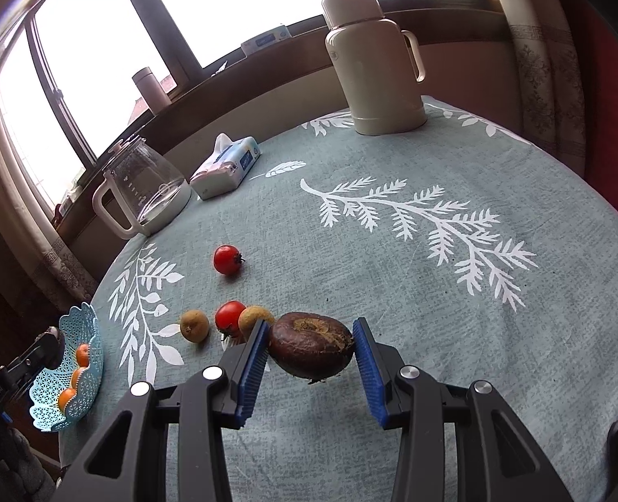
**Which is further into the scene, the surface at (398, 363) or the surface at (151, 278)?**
The surface at (151, 278).

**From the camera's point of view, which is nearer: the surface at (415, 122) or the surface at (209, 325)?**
The surface at (209, 325).

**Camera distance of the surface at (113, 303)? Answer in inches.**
~12.5 inches.

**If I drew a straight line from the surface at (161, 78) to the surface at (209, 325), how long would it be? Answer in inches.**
~33.1 inches.

